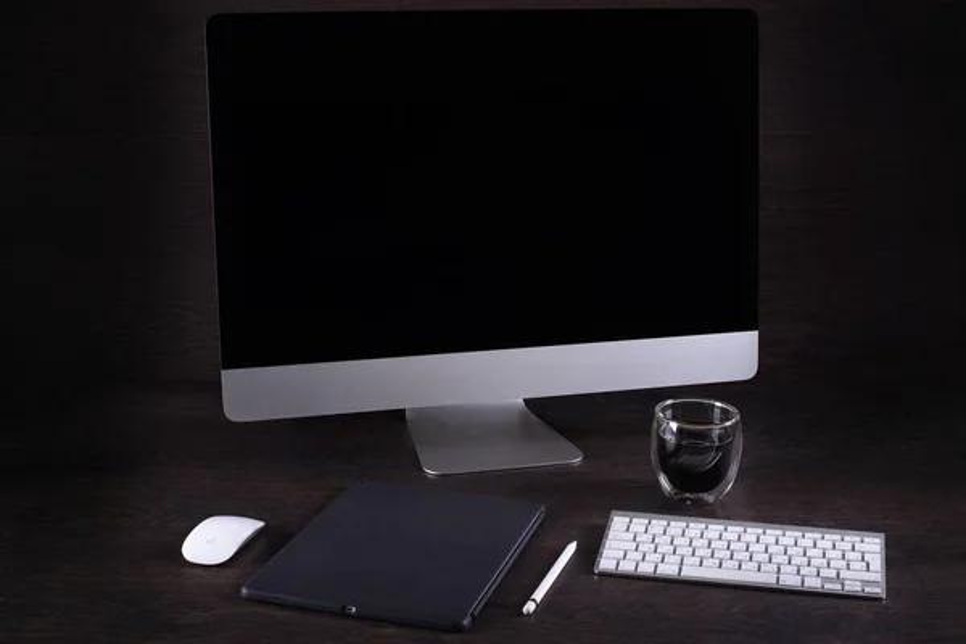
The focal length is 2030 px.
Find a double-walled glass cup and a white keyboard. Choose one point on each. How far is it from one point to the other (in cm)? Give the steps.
Double-walled glass cup: pixel (696, 448), depth ≈ 210.4 cm
White keyboard: pixel (743, 554), depth ≈ 197.0 cm
Gap across the image ≈ 10.0 cm
Depth gap = 210.4 − 197.0 = 13.4 cm
Total distance = √(gap across the image² + depth gap²) = √(10.0² + 13.4²) = 16.7 cm
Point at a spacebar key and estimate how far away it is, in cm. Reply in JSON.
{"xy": [726, 575], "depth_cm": 193.8}
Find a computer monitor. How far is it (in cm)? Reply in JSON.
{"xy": [482, 216], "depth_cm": 220.9}
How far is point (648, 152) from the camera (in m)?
2.240
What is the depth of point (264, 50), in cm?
211.0
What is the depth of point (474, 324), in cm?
222.6
